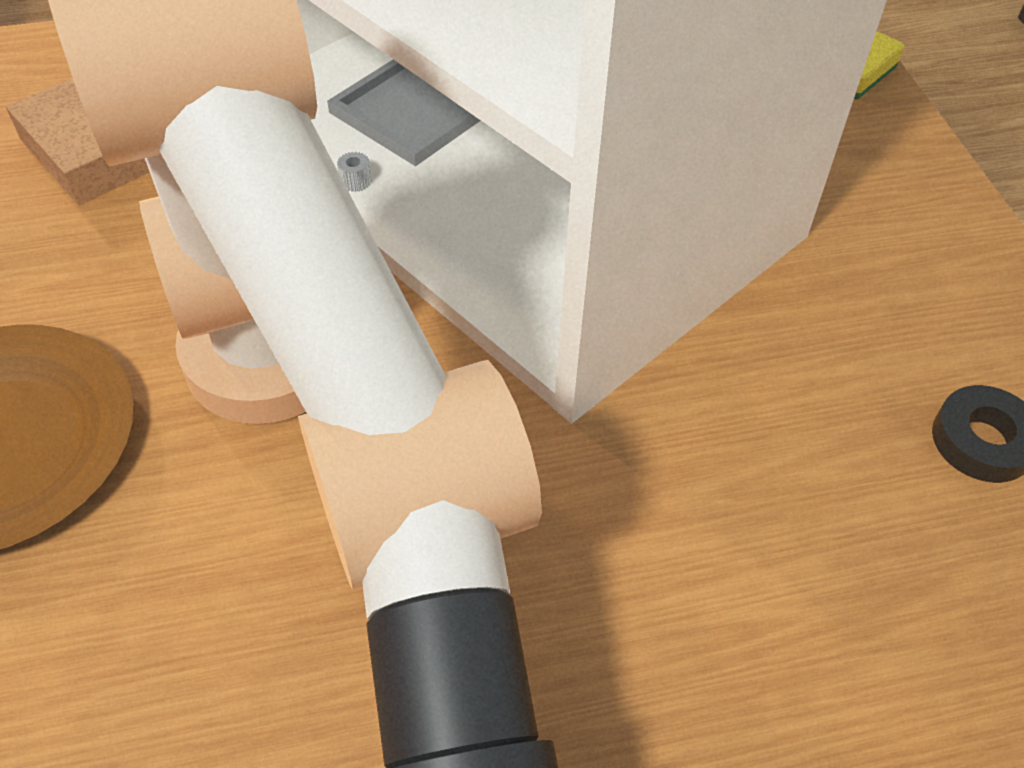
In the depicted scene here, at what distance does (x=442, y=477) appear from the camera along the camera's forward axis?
48.3 centimetres

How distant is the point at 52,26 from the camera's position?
1010mm

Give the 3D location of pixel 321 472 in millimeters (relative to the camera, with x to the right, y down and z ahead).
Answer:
(-88, 41, 473)

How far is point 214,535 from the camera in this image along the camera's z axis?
0.67m

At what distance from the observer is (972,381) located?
75.5 centimetres

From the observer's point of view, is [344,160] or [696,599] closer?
[696,599]

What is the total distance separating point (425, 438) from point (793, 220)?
435 millimetres

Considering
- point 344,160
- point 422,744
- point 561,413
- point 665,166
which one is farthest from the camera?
point 344,160

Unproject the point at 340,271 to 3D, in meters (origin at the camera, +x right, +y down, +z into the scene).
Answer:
(-0.079, -0.052, 0.474)

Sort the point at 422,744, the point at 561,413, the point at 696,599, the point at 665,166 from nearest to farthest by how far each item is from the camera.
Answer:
the point at 422,744, the point at 665,166, the point at 696,599, the point at 561,413

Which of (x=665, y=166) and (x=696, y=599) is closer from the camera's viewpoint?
(x=665, y=166)

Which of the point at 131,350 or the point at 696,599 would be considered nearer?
the point at 696,599

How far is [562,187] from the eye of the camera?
2.792ft

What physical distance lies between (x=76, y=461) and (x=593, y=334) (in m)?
0.36

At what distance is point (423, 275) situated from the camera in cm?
78.8

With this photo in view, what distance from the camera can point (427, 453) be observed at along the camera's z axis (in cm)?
48.4

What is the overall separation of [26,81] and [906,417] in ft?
2.71

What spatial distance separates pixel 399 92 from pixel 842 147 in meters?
0.40

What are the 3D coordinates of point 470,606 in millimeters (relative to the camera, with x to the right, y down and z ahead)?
(-19, 101, 467)

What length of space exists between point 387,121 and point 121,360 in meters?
0.31

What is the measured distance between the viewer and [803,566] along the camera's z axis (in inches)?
26.02

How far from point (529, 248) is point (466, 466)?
1.165 ft

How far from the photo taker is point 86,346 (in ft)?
2.44
